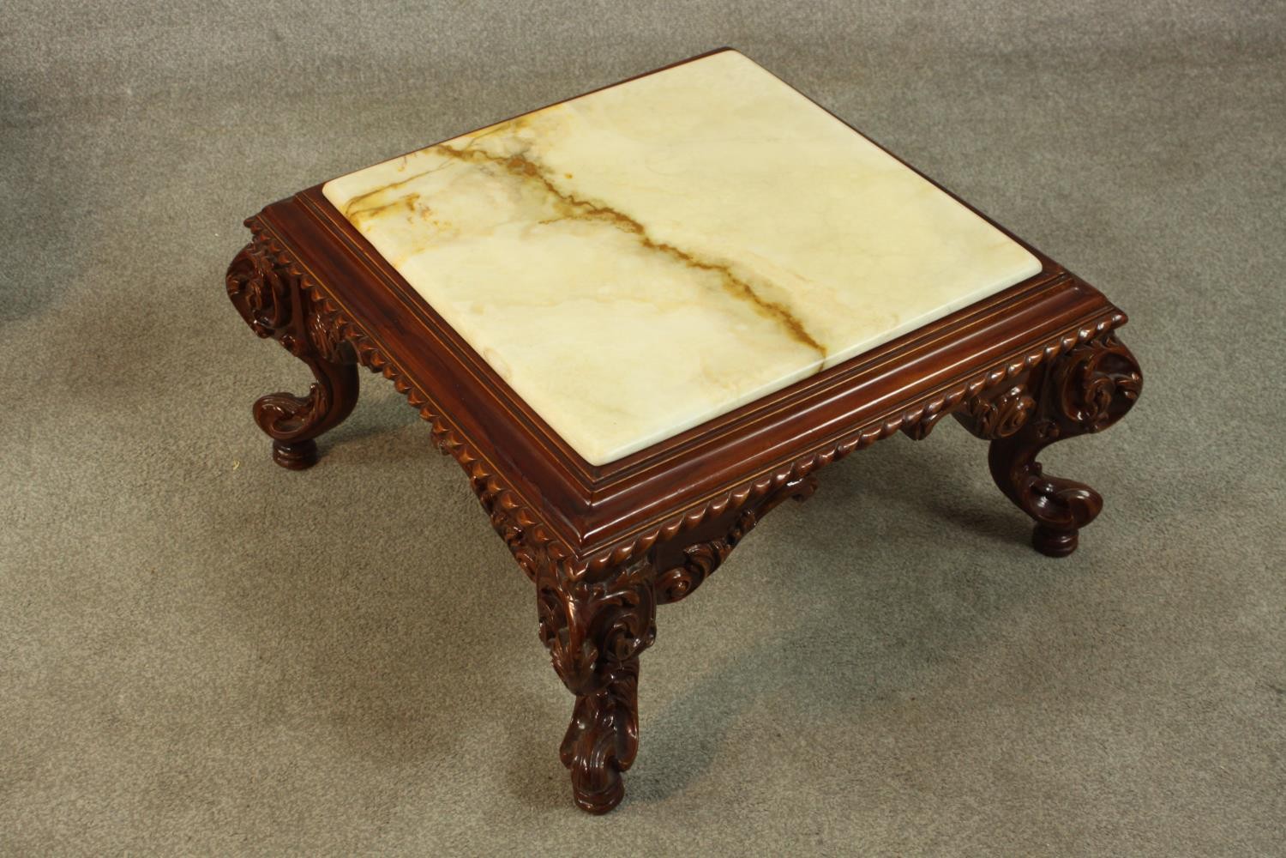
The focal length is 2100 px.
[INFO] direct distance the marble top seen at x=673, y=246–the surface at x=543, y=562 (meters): 0.5
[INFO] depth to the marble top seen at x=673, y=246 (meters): 2.9
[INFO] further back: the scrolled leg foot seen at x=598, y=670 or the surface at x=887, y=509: surface at x=887, y=509
